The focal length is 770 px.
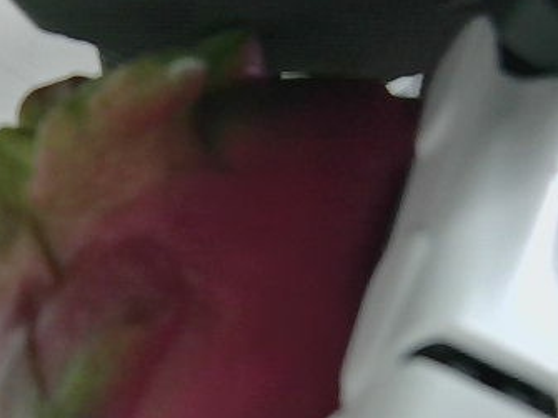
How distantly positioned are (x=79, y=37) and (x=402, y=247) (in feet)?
0.178

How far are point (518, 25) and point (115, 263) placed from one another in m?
0.052

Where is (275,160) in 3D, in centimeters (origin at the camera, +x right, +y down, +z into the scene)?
(0.0, -0.6, 9.2)

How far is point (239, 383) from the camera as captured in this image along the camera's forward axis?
83mm

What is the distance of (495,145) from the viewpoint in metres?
0.076

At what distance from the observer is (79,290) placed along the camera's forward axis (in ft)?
0.307

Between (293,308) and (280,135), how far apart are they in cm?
2.1

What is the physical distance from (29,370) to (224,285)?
28mm

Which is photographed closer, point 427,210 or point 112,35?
point 427,210

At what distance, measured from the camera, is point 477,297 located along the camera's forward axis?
6.9 cm

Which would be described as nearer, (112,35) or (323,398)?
(323,398)

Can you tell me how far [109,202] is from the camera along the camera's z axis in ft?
0.317

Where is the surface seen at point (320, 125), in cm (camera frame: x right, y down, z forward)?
(0.5, -1.0, 9.4)

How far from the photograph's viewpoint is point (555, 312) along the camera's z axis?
0.229ft

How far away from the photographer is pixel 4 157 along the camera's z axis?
106 mm

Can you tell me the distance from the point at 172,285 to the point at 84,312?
12 millimetres

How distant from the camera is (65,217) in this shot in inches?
3.87

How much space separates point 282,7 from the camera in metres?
0.094

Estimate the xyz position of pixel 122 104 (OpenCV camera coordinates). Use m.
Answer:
(-0.019, -0.013, 0.095)

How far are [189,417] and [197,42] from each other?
0.158 feet
